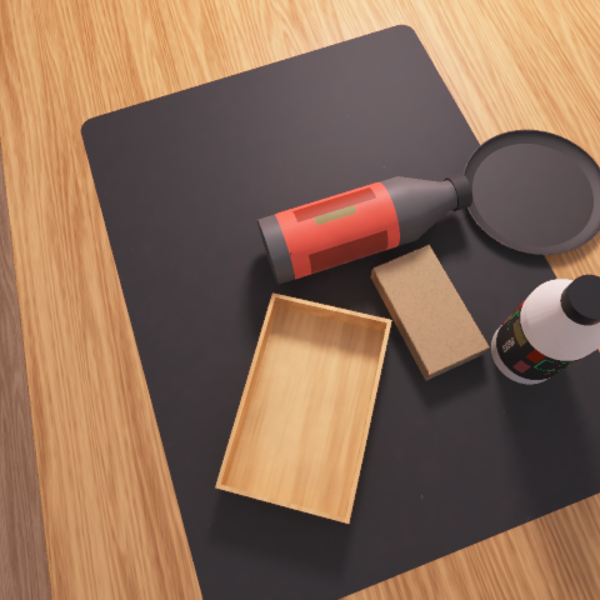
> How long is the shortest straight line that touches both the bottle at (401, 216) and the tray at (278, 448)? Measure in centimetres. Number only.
1
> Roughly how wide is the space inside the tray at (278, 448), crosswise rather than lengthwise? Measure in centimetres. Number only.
9
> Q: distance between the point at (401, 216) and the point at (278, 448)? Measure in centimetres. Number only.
21
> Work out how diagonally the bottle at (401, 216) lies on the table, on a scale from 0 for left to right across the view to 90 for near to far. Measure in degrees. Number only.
18
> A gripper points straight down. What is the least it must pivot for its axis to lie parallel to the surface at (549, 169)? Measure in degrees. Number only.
90
